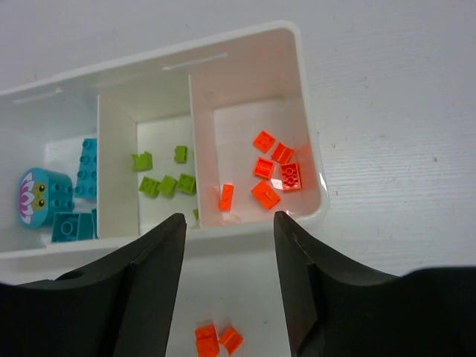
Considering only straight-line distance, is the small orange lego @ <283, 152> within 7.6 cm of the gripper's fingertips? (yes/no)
No.
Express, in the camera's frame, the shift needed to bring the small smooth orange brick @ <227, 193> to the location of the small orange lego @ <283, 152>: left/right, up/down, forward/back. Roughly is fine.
Right by 5 cm, up by 4 cm, back by 0 cm.
